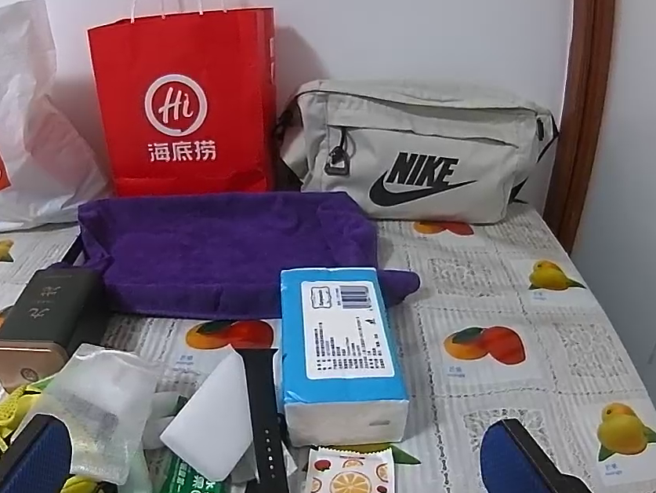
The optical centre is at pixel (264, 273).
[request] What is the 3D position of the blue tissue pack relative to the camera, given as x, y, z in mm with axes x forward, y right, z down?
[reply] (330, 46, 73)
